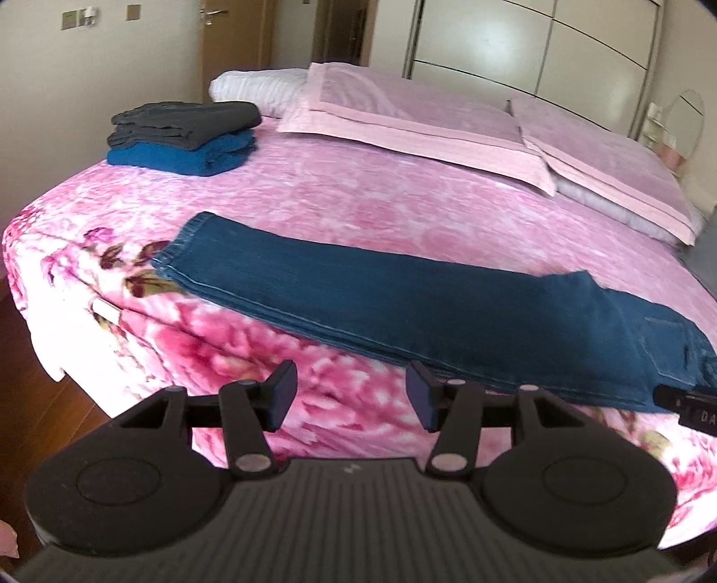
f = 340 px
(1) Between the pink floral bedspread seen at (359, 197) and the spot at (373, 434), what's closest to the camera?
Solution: The spot at (373, 434).
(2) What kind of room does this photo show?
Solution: It shows a bedroom.
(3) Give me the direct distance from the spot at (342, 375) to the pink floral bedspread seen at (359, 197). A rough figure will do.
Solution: 38 cm.
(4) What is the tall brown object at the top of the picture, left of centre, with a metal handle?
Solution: It is a wooden door.
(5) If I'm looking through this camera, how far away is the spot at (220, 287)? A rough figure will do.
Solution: 33 cm.
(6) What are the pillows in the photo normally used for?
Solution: They are normally used to support the head while sleeping or resting.
